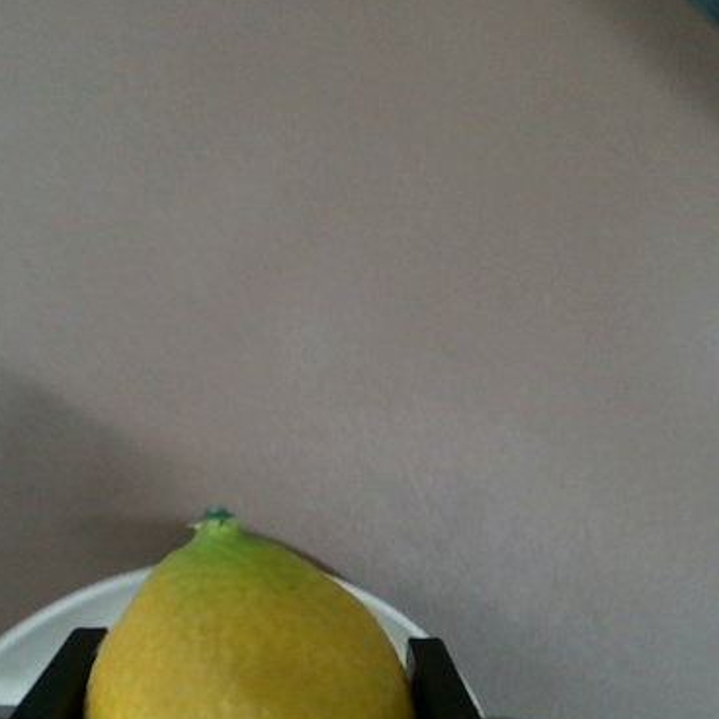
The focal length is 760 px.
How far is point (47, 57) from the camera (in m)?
0.236
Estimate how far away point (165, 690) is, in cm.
11.4
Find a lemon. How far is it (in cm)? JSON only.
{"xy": [251, 710], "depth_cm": 11.1}
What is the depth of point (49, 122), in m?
0.236
